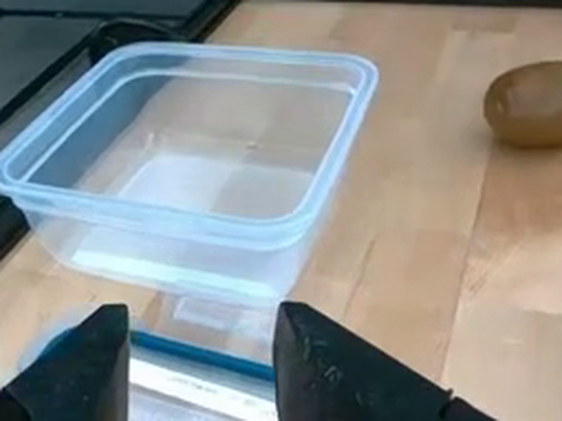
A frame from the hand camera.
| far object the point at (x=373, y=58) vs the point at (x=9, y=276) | point at (x=373, y=58) |
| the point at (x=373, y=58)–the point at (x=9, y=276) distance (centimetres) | 33.0 |
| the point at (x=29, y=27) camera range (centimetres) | 284.9 |
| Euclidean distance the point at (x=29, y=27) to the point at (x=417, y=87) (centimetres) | 267.7 |
